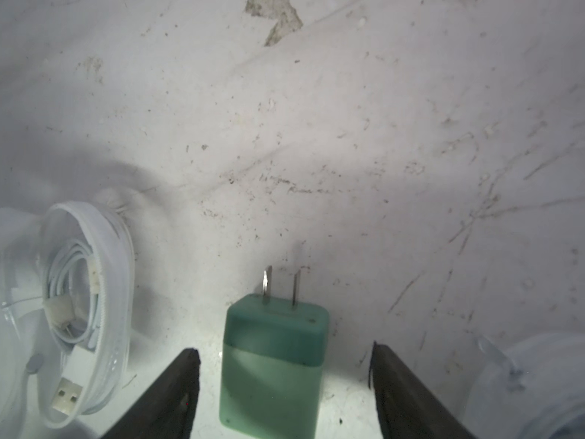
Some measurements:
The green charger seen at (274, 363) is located 0.6 cm from the end effector's fingertips.
